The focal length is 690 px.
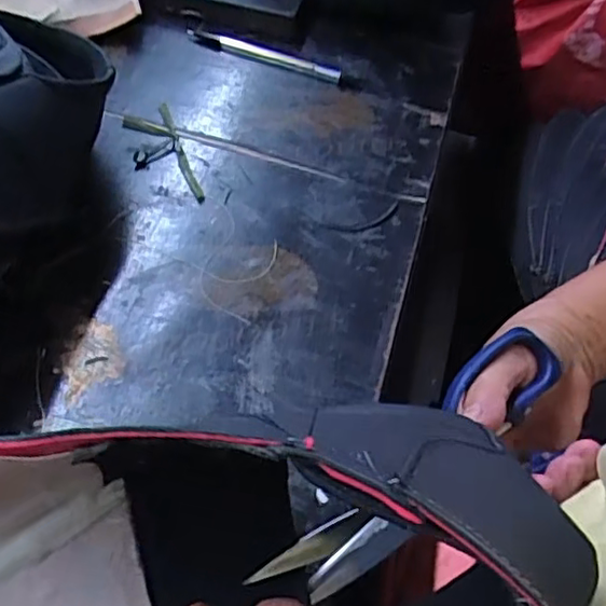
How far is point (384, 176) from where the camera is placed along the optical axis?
48.1 cm

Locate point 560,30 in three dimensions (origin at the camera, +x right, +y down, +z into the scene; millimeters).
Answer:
(275, -292, 741)

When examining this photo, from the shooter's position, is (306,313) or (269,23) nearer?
(306,313)

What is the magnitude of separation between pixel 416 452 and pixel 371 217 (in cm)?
24.6

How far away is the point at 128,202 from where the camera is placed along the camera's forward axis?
1.453 ft

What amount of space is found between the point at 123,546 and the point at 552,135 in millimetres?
601

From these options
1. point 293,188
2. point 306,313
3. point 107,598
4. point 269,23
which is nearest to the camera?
point 107,598

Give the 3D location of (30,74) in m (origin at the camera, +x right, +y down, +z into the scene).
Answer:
(-0.137, -0.115, 0.347)

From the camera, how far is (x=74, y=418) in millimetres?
351

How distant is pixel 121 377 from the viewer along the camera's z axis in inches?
14.48

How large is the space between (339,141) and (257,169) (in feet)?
0.22

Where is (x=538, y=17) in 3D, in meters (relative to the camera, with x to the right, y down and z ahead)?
(0.257, -0.311, 0.755)

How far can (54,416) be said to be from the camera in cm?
35.1

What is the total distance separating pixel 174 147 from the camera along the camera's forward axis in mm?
478

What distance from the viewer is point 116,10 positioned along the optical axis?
525 millimetres

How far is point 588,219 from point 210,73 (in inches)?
12.97

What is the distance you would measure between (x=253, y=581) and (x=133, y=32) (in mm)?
428

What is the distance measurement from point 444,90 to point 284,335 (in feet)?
0.89

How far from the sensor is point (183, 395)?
365 mm

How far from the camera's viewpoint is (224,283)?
41.3 cm

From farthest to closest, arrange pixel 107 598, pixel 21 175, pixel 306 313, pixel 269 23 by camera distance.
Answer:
1. pixel 269 23
2. pixel 306 313
3. pixel 21 175
4. pixel 107 598

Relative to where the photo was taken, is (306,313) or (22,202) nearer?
(22,202)

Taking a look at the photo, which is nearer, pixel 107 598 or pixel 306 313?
pixel 107 598
